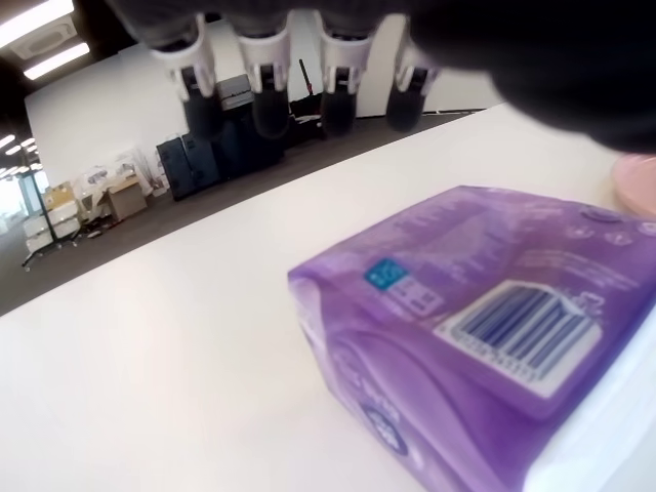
Is the point at (477, 180) more distant from the camera than 97 cm?
No.
